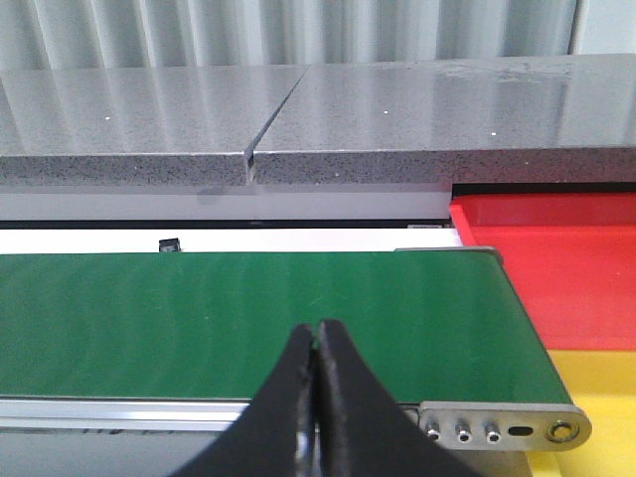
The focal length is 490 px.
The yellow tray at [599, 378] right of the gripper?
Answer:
yes
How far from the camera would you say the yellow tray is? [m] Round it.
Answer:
0.32 m
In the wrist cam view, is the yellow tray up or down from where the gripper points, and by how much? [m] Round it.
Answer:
down 0.14 m
